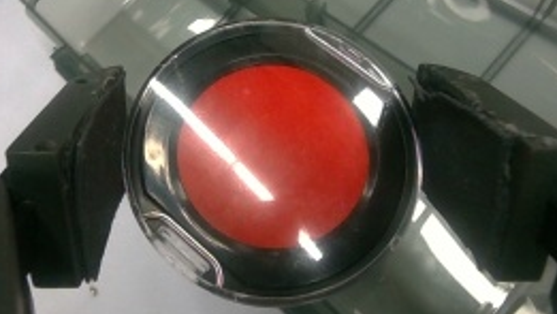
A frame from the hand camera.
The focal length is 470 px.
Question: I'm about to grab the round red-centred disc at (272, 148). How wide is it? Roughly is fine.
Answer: Approximately 3 centimetres.

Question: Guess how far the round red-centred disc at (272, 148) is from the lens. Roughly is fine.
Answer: Approximately 8 centimetres.

